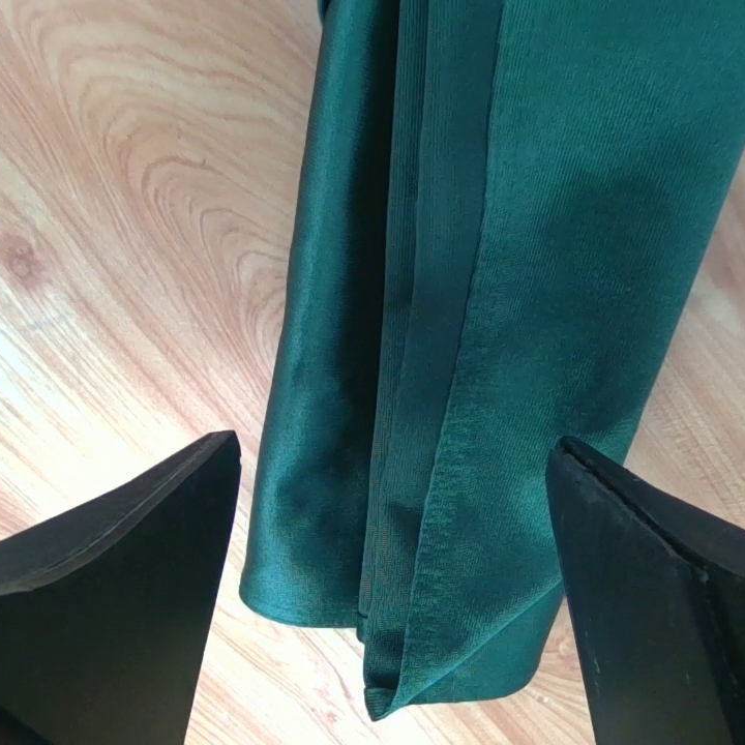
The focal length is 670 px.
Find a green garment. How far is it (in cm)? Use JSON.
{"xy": [530, 125], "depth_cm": 12.8}
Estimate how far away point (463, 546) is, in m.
0.161
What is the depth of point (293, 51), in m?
0.146
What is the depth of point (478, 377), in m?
0.147
